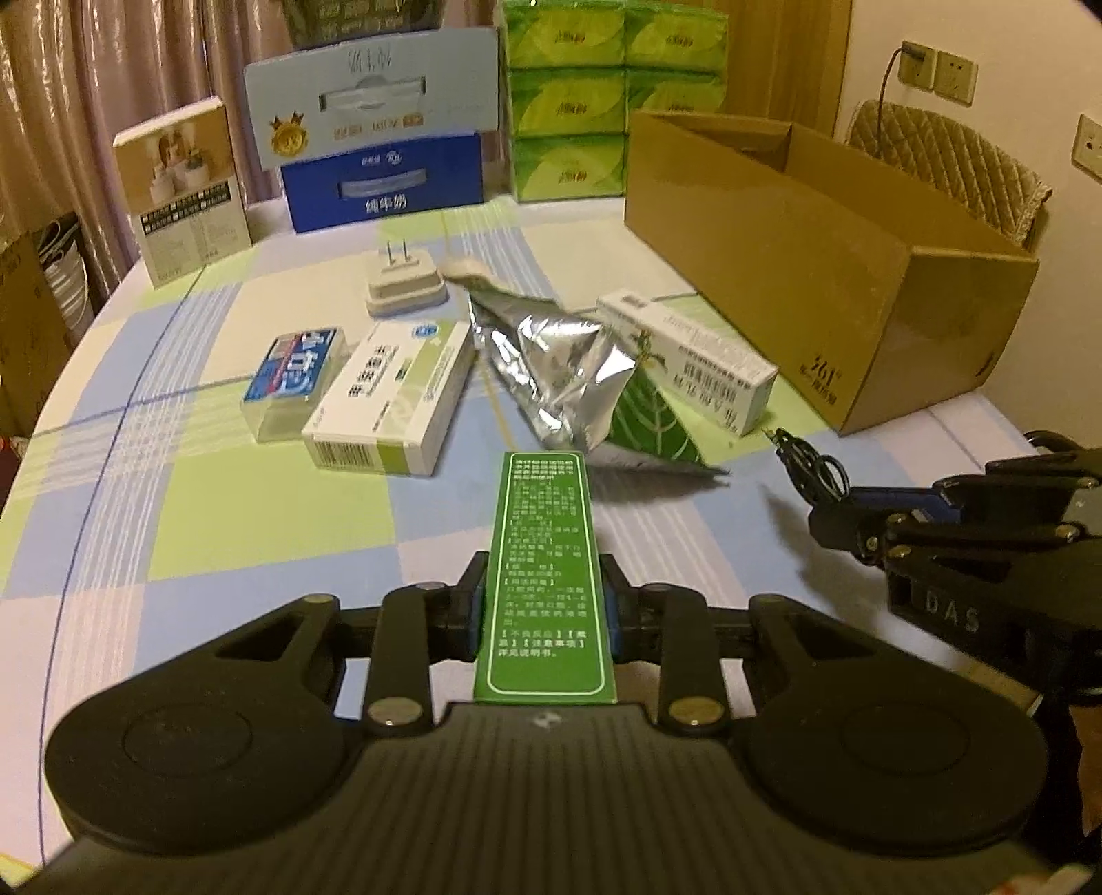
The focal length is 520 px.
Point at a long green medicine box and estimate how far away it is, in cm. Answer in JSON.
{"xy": [544, 550], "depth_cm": 13.2}
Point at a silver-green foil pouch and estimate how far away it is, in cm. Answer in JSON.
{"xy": [572, 371], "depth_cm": 27.2}
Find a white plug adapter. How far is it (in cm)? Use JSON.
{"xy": [403, 286], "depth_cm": 36.8}
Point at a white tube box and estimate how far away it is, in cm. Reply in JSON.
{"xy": [689, 358], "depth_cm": 28.8}
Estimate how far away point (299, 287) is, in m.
0.42
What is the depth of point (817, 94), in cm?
73.8
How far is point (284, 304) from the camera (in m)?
0.40
